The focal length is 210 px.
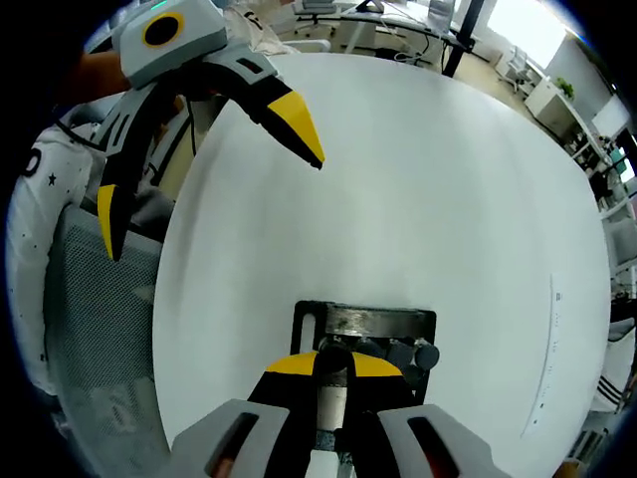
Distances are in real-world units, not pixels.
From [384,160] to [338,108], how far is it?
4.62 inches

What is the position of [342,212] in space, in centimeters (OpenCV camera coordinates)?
(1.5, -4.2, 21.7)

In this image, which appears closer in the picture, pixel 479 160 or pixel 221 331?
pixel 221 331

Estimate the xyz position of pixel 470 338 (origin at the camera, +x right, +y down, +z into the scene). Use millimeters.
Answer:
(159, 95, 184)

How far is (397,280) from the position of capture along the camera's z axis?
0.658 feet

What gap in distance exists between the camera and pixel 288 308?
7.63 inches

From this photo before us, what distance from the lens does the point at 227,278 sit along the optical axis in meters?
0.20

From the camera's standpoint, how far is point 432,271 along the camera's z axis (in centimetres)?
20.3

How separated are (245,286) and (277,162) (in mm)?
148

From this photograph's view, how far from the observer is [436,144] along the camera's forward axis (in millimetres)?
245

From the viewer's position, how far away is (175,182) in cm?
104.5

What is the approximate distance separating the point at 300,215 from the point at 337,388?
0.17 metres

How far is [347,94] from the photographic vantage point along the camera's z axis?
270 mm

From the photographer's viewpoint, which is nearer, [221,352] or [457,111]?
[221,352]

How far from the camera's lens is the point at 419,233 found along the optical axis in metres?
0.21

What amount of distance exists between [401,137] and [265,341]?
29.7cm

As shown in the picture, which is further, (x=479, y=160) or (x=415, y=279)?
(x=479, y=160)

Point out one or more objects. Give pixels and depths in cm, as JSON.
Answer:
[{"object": "dark stopper", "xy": [333, 356], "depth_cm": 11.7}]
